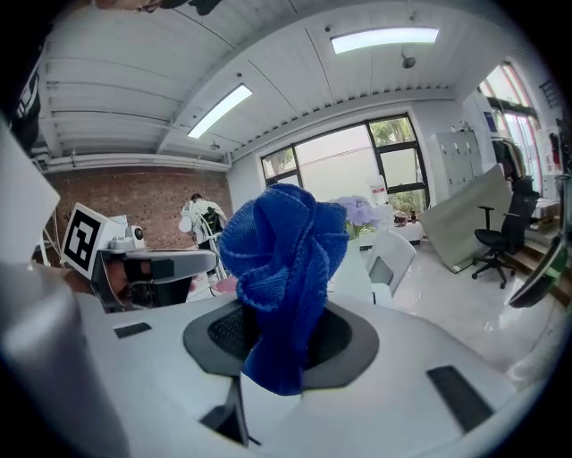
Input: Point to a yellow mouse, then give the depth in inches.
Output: I can't answer that: there isn't a yellow mouse in the photo.
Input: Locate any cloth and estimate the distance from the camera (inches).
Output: (x=283, y=269), 2.7 inches
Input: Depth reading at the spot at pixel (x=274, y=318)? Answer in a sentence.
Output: From the lens, the spot at pixel (x=274, y=318) is about 2.8 inches away.
